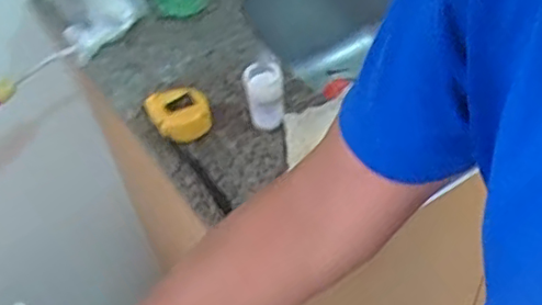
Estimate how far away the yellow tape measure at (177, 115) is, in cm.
71.5
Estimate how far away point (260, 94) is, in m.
0.689
